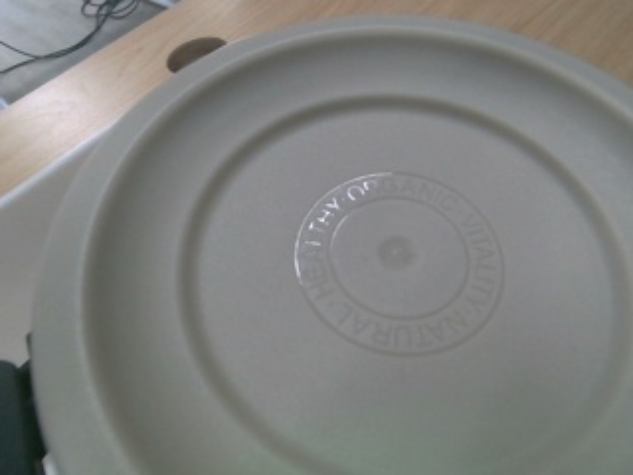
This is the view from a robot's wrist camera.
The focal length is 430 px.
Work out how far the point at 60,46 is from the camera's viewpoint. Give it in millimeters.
1564 millimeters
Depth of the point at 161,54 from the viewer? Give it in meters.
0.342 meters
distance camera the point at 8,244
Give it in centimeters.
13.6 centimeters
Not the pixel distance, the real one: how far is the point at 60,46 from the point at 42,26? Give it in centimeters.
19.5 centimeters
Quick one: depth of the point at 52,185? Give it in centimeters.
13.6 centimeters
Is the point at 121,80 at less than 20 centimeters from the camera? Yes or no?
no
